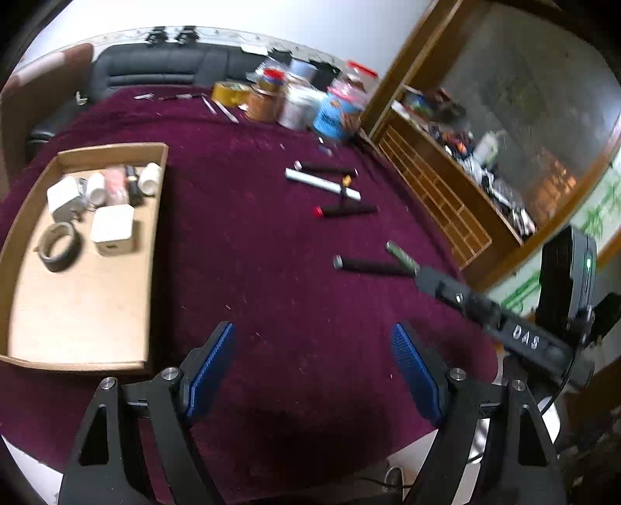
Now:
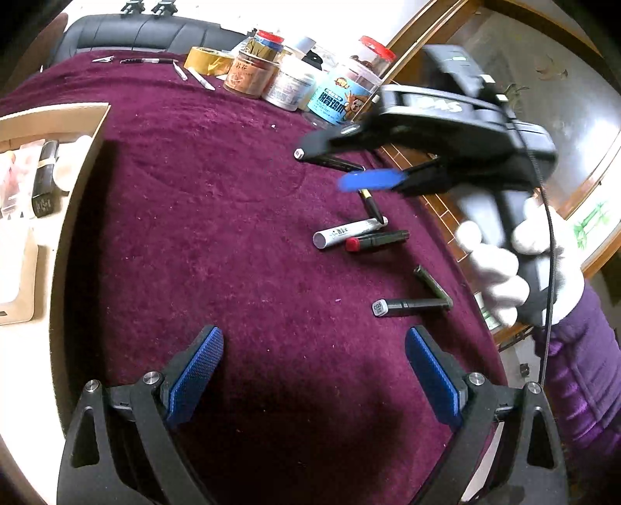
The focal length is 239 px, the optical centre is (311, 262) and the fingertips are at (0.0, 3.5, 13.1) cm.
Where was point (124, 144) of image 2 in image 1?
[177, 169]
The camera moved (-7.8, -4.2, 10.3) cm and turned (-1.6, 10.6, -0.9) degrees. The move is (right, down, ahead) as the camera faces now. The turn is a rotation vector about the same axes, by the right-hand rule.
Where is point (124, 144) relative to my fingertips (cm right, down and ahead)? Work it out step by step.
Match in image 1: (177, 169)
Lens distortion: too large to triangulate
Estimated depth ≈ 14.3 cm
Right of the camera ≈ -16.7 cm
Down from the camera ≈ -10.5 cm
From the fingertips = (right, down, depth) − fingertips = (-16.7, -10.5, 14.3) − (0.0, 3.5, 13.1) = (-16.7, -14.0, 1.2) cm
Between the fingers? no
